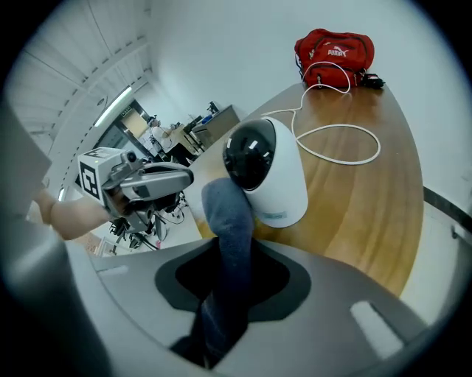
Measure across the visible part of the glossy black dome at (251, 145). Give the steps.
Actual size ≈ 6.5 cm
Opposite edges: (234, 181), (265, 119)
Size in the image = √((265 − 234)² + (181 − 119)²) = 69 px
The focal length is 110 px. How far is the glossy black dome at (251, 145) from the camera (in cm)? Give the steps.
Distance from the camera = focal length × actual size / size in the image = 110 × 6.5 / 69 = 10.4 cm
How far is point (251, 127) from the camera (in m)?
0.095
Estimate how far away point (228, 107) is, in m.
1.292
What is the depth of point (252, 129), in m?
0.094
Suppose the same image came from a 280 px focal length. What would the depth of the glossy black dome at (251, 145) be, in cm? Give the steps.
Distance from the camera = focal length × actual size / size in the image = 280 × 6.5 / 69 = 26.4 cm
